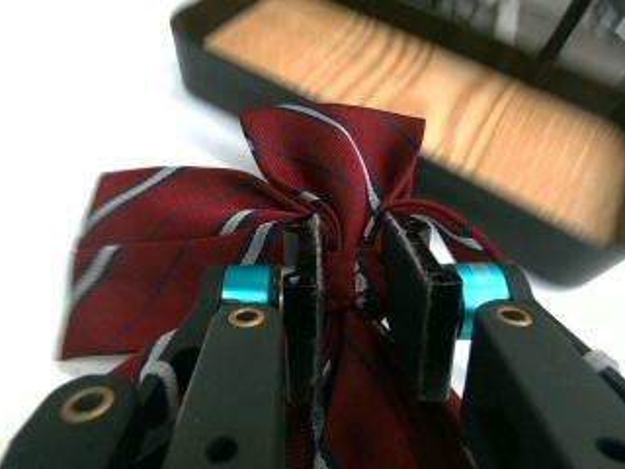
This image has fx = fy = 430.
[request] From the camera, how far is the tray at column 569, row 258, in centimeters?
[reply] 14.5 cm.
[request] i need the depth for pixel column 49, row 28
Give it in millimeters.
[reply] 208 mm.
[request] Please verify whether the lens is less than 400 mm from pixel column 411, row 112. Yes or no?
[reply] Yes.
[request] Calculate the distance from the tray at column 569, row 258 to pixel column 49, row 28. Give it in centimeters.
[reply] 25.3 cm.
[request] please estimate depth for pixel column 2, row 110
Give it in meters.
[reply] 0.174 m.
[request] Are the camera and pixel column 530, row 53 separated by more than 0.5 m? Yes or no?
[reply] No.
